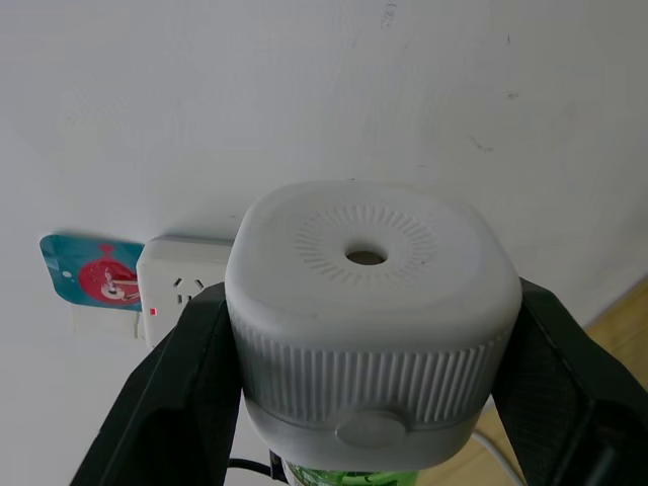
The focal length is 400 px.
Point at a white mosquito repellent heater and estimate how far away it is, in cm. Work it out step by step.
Pixel: (375, 294)
Endpoints: (233, 326), (511, 326)
Apparent size = 511 − 233 = 278 px
Real size ≈ 4.9 cm
Distance = focal length × real size ÷ apparent size = 400 × 4.9 ÷ 278 = 7.1 cm
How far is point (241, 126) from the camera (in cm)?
22.0
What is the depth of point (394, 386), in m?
0.068
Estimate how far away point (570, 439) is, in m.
0.061
